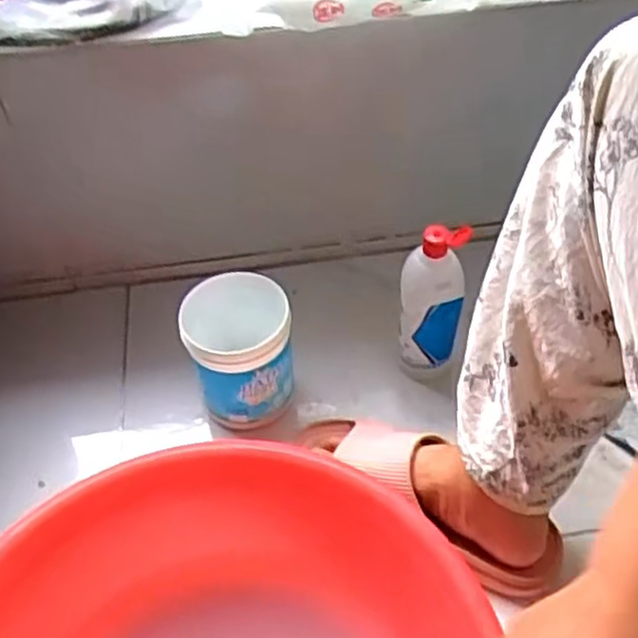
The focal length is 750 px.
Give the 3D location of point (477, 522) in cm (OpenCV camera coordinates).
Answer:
(13.9, 17.9, 66.9)

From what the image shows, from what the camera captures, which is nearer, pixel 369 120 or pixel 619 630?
pixel 619 630

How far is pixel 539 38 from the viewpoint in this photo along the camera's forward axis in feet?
2.563

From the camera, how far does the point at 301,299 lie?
35.70 inches

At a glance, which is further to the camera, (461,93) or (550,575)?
(461,93)

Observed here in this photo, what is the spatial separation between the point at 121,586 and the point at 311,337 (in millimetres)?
348

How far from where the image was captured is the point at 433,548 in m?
0.586

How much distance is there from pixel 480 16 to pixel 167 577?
23.42 inches

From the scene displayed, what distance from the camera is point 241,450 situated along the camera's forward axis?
62.8 centimetres

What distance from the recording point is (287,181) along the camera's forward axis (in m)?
0.955

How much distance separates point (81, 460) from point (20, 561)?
604 mm

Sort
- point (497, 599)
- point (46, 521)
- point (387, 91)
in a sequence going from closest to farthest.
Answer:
1. point (46, 521)
2. point (497, 599)
3. point (387, 91)

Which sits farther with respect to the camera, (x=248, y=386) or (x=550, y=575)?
(x=248, y=386)

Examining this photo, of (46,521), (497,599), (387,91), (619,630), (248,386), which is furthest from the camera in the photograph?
(387,91)

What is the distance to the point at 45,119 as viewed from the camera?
801mm

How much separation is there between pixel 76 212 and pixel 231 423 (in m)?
0.329

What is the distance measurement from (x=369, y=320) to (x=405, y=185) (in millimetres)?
209

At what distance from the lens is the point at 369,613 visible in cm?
61.3

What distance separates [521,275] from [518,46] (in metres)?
0.361

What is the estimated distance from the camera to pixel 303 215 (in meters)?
1.000

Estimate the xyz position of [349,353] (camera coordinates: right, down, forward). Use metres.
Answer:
(0.036, 0.039, 0.859)

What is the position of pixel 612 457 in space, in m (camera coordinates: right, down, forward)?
(0.298, 0.139, 0.762)

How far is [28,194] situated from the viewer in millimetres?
876
